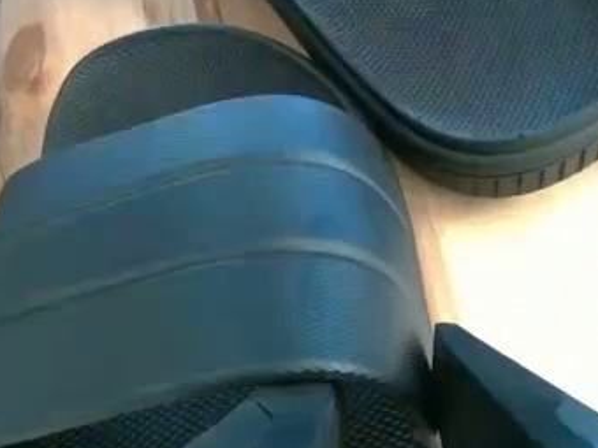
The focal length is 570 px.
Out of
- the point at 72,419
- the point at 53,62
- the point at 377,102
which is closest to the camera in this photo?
the point at 72,419

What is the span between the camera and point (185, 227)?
0.355 ft

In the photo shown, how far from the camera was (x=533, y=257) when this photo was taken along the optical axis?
0.15 metres

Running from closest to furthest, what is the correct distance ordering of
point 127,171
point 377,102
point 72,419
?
point 72,419
point 127,171
point 377,102

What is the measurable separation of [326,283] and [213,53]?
9.8 cm

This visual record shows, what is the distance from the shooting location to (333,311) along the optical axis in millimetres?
95

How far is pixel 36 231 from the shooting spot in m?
0.12

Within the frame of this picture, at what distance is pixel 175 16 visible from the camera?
206mm

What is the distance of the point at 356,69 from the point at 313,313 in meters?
0.08

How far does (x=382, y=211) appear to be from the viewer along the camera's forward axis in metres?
0.12

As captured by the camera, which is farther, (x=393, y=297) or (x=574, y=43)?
(x=574, y=43)

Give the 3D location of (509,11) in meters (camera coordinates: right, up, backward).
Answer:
(0.054, 0.055, -0.145)

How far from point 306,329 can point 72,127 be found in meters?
0.11

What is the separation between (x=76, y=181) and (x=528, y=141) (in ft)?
0.33

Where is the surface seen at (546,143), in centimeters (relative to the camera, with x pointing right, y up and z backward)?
(5.8, 1.9, -13.0)

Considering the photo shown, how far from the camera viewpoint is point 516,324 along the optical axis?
0.472ft

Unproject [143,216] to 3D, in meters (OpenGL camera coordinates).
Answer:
(-0.030, 0.001, -0.113)

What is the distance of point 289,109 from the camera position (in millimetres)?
124

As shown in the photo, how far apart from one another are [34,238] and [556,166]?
119 mm

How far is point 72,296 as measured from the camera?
107 millimetres

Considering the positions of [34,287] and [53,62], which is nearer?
[34,287]

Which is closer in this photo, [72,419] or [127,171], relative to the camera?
[72,419]

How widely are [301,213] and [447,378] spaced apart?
4.0 cm
